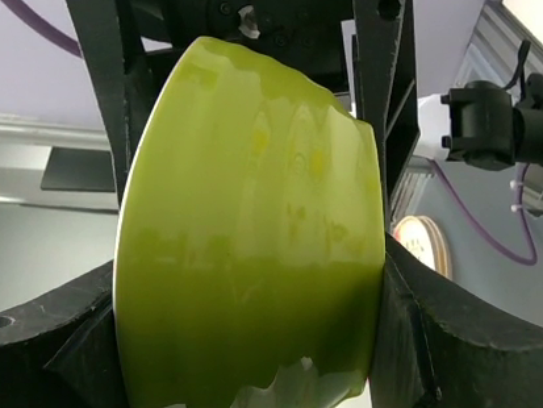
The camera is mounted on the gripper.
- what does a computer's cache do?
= It keeps frequently used data close by so it can be fetched faster.
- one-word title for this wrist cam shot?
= Grasped
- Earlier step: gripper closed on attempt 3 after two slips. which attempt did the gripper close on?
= attempt 3
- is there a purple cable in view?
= Yes, there's a purple cable on the right side.
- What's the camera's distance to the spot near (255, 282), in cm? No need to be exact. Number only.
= 10
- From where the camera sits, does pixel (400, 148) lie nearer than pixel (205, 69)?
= no
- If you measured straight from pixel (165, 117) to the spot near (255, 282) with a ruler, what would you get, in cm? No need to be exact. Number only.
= 4
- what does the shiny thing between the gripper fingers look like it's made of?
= glazed ceramic, by the look of it
